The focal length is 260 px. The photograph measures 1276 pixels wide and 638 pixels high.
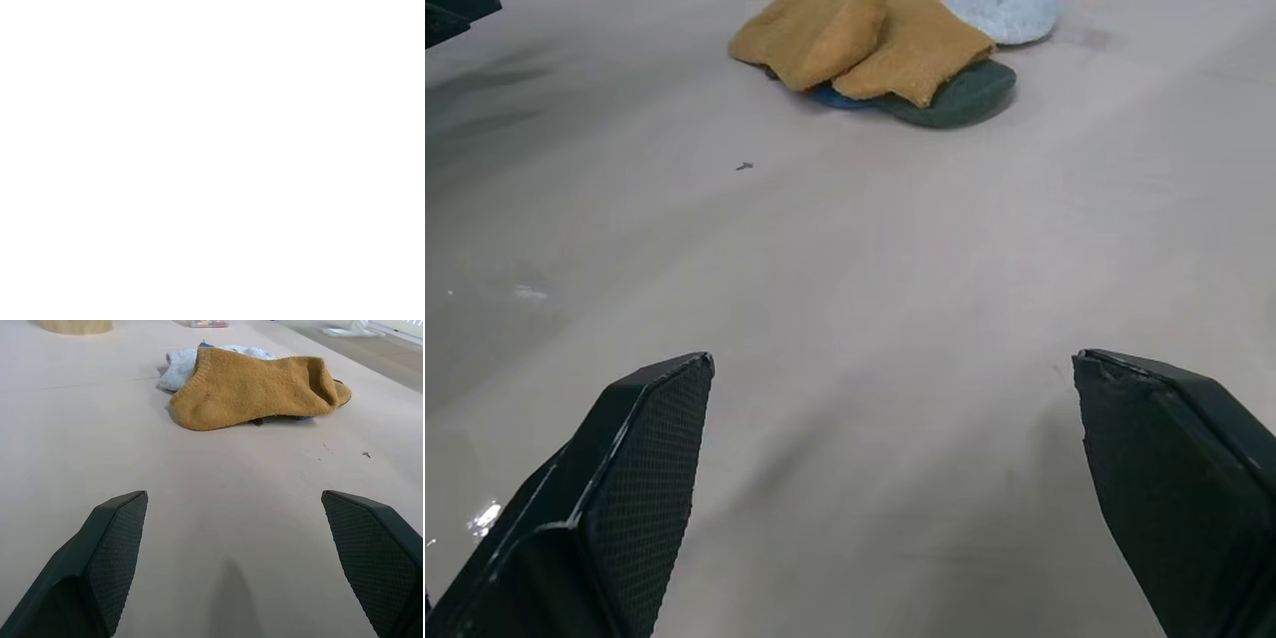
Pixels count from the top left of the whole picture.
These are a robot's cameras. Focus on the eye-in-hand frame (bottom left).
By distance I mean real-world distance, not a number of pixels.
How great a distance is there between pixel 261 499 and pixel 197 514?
4.6cm

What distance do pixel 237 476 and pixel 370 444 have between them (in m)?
0.150

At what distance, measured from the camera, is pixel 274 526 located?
15.7cm

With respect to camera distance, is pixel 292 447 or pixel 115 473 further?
pixel 292 447

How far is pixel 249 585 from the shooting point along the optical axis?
0.128 m

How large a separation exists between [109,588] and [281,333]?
24.46 inches

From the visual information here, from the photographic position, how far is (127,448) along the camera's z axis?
0.203 m

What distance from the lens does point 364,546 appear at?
76 mm

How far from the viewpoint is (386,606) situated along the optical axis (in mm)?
66

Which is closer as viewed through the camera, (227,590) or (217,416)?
(227,590)

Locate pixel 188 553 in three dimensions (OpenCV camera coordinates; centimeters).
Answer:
(-1.3, 3.7, 13.7)

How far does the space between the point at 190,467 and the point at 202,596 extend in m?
0.097

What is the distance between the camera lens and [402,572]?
6.1 centimetres

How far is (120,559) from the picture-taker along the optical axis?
0.074 meters

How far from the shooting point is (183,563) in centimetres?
13.2

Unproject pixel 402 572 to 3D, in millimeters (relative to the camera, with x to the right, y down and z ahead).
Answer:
(46, 21, 61)

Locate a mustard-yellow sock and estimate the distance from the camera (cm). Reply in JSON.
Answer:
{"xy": [258, 383], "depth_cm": 25.2}
